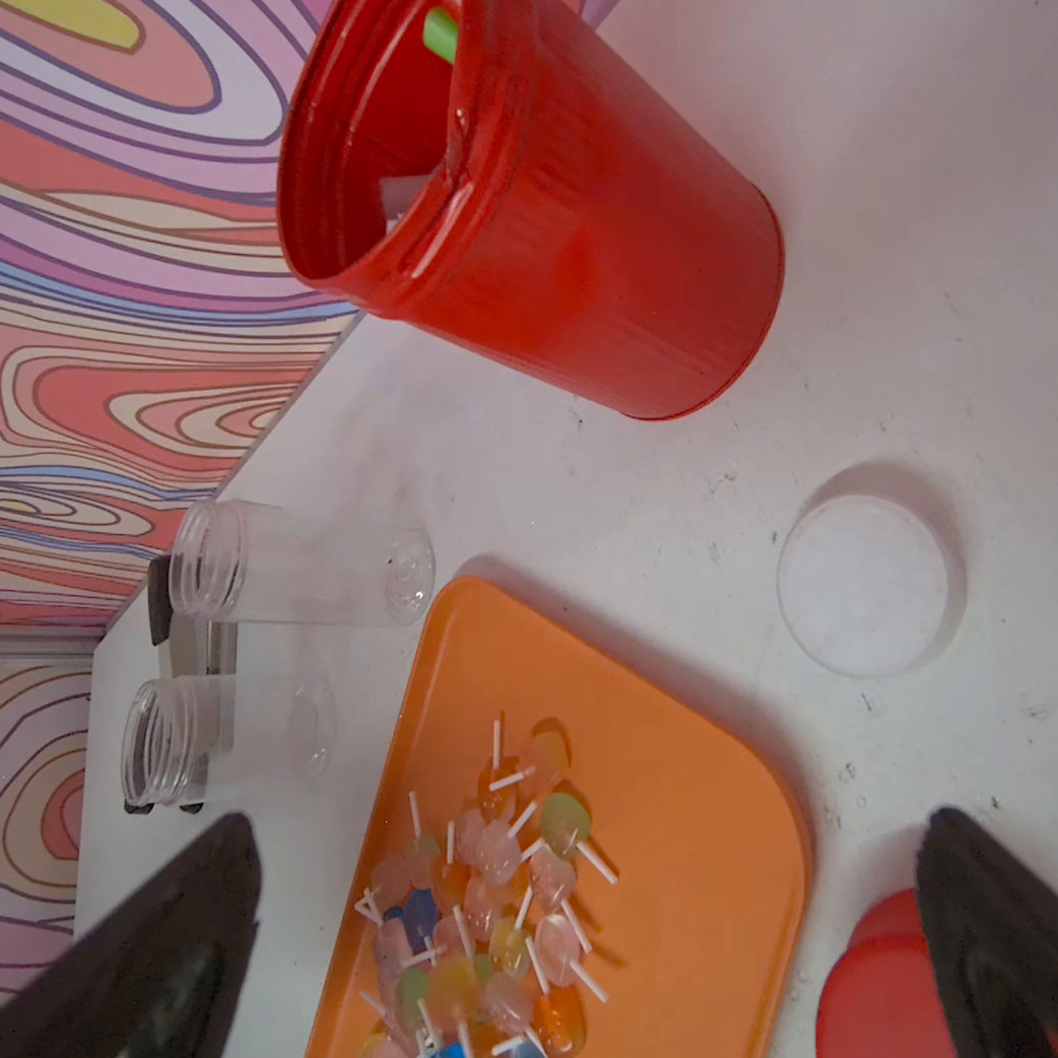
How wide is the red cup at pixel (583, 248), for grasping purposes? (Unit: centimetres) Leave out the unit. 10.2
Quick one: depth of the red cup at pixel (583, 248)? (Unit: centimetres) Leave out the unit. 20.4
